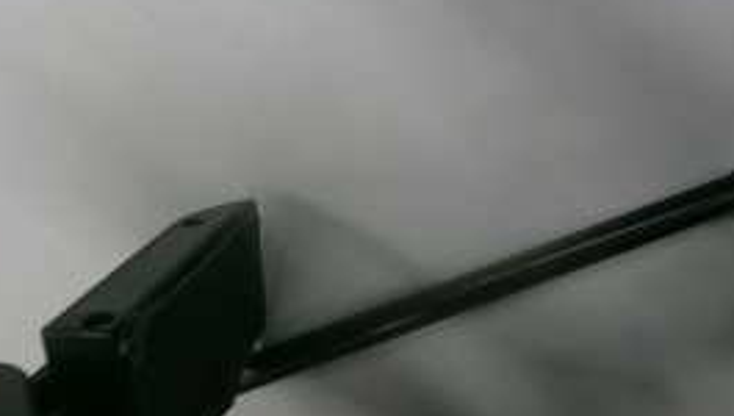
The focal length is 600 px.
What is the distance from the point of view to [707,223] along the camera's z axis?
93 millimetres

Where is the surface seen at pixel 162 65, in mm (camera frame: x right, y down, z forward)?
(-33, -23, 104)

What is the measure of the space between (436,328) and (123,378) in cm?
5.1

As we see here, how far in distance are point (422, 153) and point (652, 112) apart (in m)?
0.038

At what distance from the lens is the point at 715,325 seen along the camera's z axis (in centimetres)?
9.3

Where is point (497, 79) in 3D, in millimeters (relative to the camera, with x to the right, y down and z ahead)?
(21, -21, 96)

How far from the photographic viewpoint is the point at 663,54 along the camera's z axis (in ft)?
0.301

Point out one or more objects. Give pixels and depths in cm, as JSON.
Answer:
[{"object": "thin black brush", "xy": [588, 239], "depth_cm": 9.5}, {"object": "white table", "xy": [283, 9], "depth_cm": 10.1}]

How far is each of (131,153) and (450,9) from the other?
5.8 cm

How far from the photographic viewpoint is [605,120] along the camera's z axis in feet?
0.309

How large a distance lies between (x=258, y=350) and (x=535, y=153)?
0.057 meters

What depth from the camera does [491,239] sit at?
0.322 feet

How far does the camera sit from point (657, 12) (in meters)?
0.092

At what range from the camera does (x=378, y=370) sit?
0.103 meters

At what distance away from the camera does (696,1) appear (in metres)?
0.091
